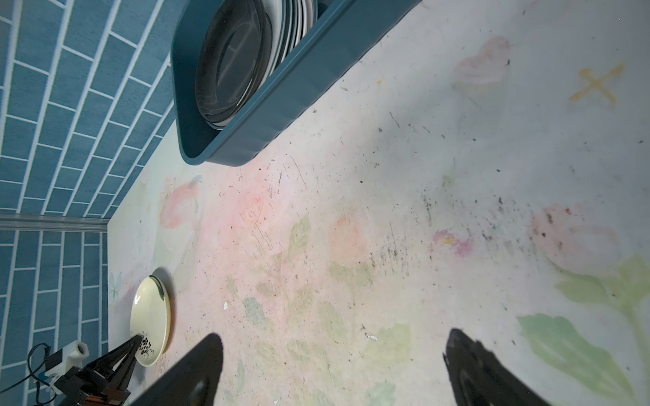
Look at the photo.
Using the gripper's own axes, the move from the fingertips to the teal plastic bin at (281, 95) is 0.045 meters to the left, 0.082 meters up and 0.192 meters forward.
